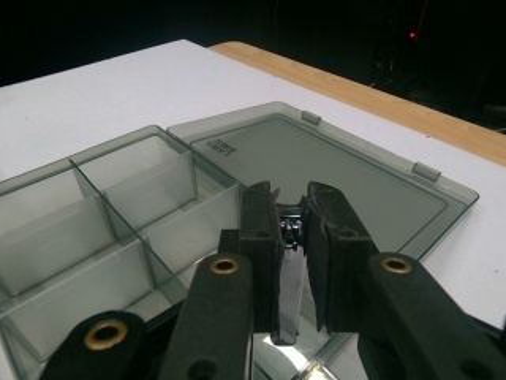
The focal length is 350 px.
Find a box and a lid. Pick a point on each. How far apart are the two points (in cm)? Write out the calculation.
Box: at (43, 254), depth ≈ 18.9 cm
Lid: at (320, 167), depth ≈ 28.3 cm
Offset in the image plane ≈ 17.8 cm
Depth offset = 28.3 − 18.9 = 9.4 cm
Distance = √(offset in the image plane² + depth offset²) = √(17.8² + 9.4²) = 20.1 cm
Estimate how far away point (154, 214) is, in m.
0.23
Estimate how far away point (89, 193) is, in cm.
22.0
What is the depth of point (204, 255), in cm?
21.4
